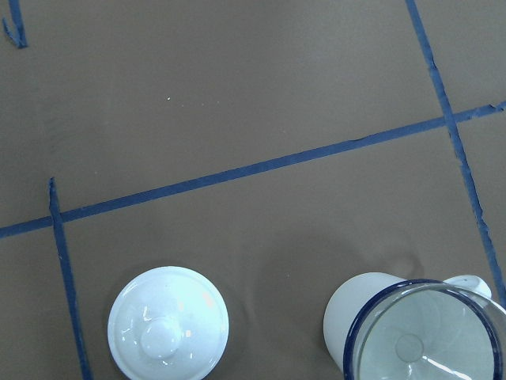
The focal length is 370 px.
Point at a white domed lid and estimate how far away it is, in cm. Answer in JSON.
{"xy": [168, 328], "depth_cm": 31.8}
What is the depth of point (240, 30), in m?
0.376
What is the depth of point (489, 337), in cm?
25.7
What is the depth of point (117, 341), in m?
0.326
